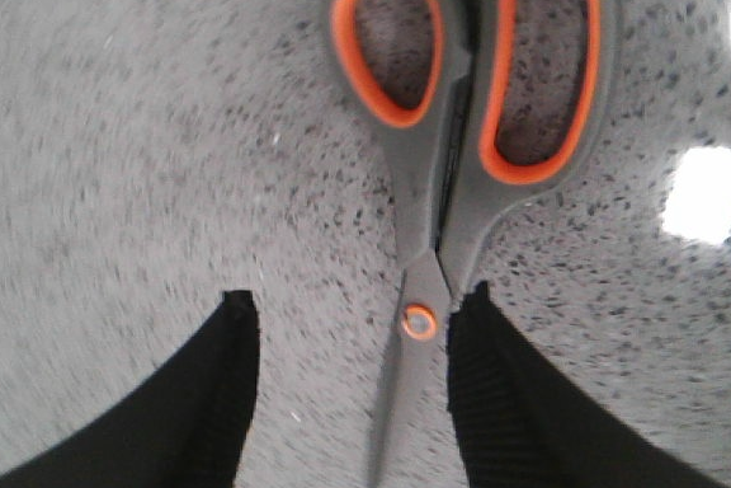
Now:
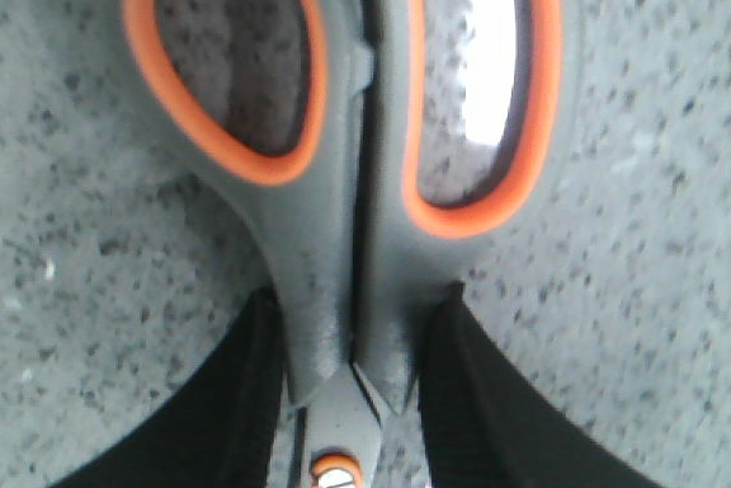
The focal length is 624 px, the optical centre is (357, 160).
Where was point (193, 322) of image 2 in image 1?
[353, 185]
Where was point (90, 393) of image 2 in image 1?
[290, 217]
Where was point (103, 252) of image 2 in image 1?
[306, 132]
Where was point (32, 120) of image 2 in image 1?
[278, 46]
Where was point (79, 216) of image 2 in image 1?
[295, 108]
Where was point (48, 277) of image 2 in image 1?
[275, 142]
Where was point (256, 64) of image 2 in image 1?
[409, 25]
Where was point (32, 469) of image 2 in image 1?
[254, 257]
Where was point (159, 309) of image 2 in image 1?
[334, 173]
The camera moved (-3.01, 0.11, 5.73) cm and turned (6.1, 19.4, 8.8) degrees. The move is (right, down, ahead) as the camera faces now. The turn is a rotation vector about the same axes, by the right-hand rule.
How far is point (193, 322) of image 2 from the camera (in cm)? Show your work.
In image 1: (353, 185)
Lens distortion: small
With the camera's turn undone = (353, 185) rotated by (-6.1, -19.4, -8.8) degrees = (142, 274)
Shift in x = 142 - 193 = -51 px
Pixels from centre = 142 - 357 = -215 px
Depth = (focal length * move right - pixels from centre * move ahead) / shift = (624 * (-3.01) - (-215) * 5.73) / (-51) = (-1878.24 - (-1231.95)) / (-51) = -646.29 / (-51) = 12.7 cm
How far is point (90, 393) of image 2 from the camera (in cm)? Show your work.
In image 1: (290, 217)
Lens distortion: small
With the camera's turn undone = (290, 217) rotated by (-6.1, -19.4, -8.8) degrees = (73, 323)
Shift in y = 323 - 393 = -70 px
Pixels from centre = 323 - 160 = 163 px
Depth = (focal length * move down - pixels from centre * move ahead) / shift = (624 * 0.11 - 163 * 5.73) / (-70) = (68.64 - 933.99) / (-70) = -865.35 / (-70) = 12.4 cm
